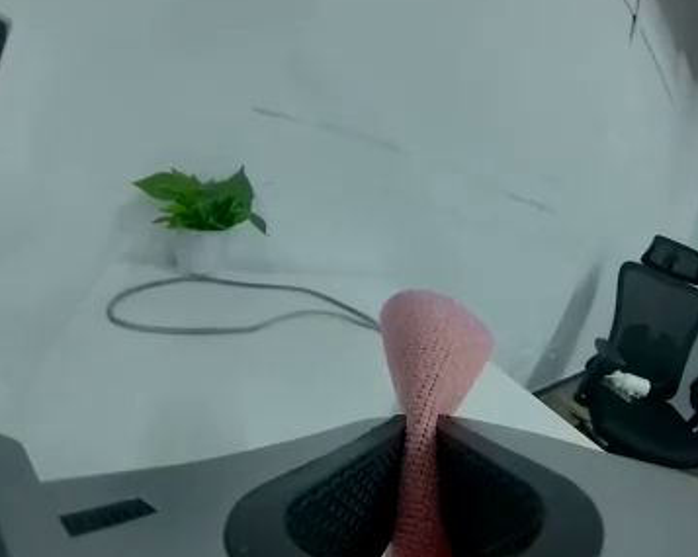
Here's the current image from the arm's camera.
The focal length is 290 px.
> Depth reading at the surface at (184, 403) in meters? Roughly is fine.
0.28 metres
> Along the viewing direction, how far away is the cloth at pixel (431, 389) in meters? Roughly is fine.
0.10 metres
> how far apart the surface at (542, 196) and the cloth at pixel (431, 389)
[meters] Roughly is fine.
1.05 metres
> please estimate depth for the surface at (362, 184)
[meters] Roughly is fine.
0.65 metres
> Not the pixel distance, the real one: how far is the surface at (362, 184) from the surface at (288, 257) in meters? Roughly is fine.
0.23 metres
